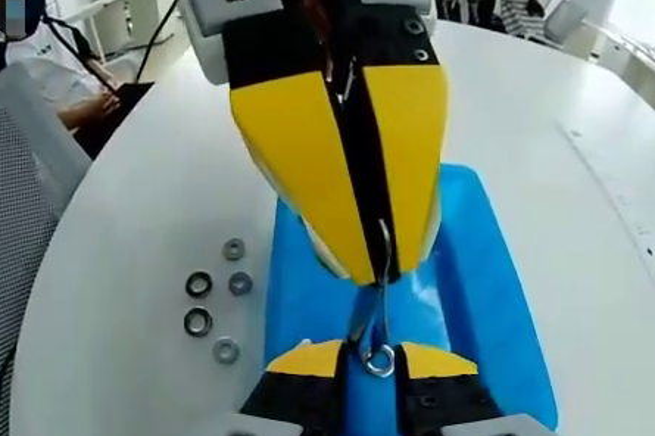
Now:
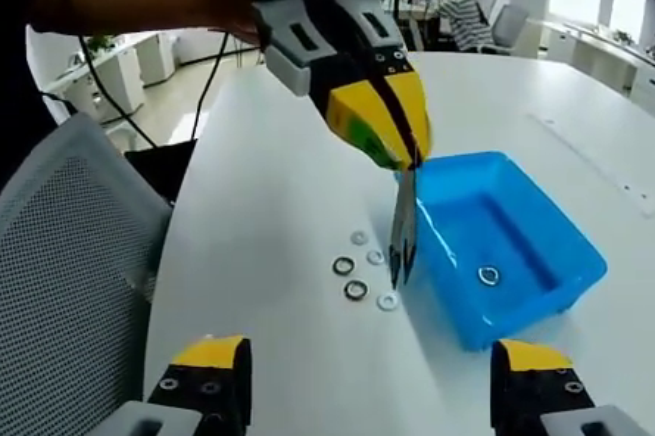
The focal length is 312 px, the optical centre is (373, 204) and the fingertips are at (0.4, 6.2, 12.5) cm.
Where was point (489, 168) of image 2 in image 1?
[451, 190]
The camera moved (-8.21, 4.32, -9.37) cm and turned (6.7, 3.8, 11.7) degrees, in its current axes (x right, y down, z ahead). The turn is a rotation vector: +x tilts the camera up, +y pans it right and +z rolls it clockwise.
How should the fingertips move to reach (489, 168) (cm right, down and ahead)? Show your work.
Same point in image 1: (451, 190)
Lens distortion: too large to triangulate
Estimated depth ≈ 30.5 cm
Right of the camera ≈ 12.0 cm
Down from the camera ≈ -3.7 cm
From the fingertips = (right, down, depth) − fingertips = (12.0, -3.7, 30.5) − (0.4, 6.2, 12.5) = (11.6, -9.9, 18.0) cm
Between the fingers? no
